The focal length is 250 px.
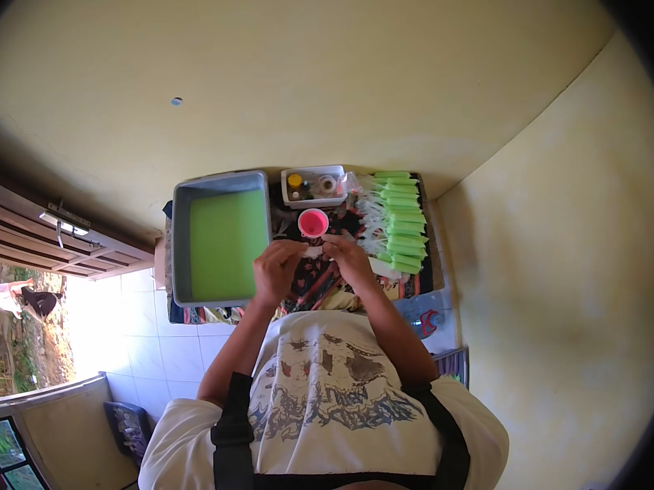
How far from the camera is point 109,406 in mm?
1038

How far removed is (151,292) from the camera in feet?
4.435

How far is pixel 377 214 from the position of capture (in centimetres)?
83.3

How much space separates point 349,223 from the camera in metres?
0.863

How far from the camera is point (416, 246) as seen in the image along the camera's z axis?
796mm

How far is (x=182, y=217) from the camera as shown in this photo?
67.6 cm

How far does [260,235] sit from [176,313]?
1.324 feet

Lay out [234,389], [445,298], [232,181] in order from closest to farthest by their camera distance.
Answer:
1. [234,389]
2. [232,181]
3. [445,298]

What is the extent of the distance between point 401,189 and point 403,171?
113 mm

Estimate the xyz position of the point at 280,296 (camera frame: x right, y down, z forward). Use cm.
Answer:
(-8.5, 9.5, 45.2)

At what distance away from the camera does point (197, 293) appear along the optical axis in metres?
0.794

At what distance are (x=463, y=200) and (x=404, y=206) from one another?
1.526ft

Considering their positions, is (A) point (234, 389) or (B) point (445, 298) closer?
(A) point (234, 389)

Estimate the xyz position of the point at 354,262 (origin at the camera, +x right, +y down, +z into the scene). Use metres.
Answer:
(0.054, 0.034, 0.496)

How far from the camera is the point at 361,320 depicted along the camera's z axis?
533mm

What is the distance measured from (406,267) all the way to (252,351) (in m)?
0.581

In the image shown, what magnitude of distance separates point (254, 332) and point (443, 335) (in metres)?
1.173

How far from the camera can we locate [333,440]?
7.39 inches

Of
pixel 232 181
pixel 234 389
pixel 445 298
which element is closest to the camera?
pixel 234 389

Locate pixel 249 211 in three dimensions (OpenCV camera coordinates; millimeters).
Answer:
(-258, -112, 810)

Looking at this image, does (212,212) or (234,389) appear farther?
(212,212)

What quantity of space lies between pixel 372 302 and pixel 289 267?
172 mm
